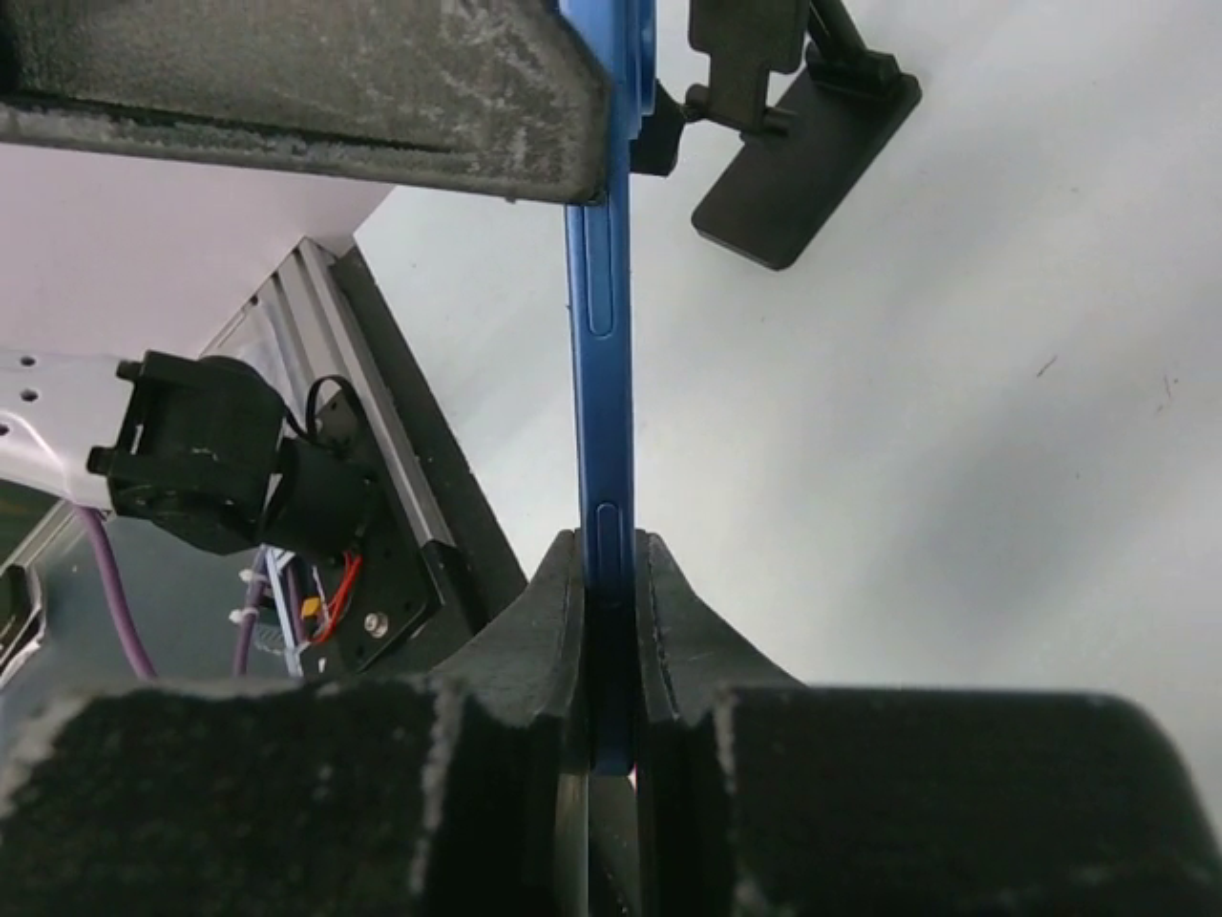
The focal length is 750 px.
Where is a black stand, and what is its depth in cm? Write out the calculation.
Pixel: (850, 100)
Edges: (750, 259), (866, 48)
Size in pixels = √((866 - 750)² + (259 - 48)²) = 241 px
Physical size ≈ 11.2 cm
Depth = focal length × physical size / size in pixels = 750 × 11.2 / 241 = 34.9 cm
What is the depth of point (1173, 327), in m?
0.27
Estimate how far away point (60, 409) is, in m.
0.34
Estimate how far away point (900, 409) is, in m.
0.31
